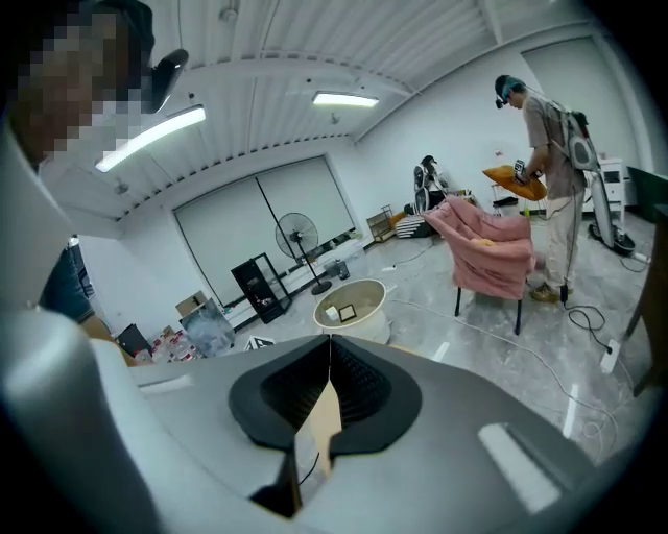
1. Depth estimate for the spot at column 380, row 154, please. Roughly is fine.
The spot at column 380, row 154 sits about 347 cm away.
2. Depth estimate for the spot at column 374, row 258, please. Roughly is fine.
The spot at column 374, row 258 sits about 317 cm away.
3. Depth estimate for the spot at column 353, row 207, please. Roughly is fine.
The spot at column 353, row 207 sits about 385 cm away.
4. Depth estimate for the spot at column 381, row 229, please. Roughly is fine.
The spot at column 381, row 229 sits about 413 cm away.
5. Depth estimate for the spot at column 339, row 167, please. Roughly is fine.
The spot at column 339, row 167 sits about 363 cm away.
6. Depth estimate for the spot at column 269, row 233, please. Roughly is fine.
The spot at column 269, row 233 sits about 319 cm away.
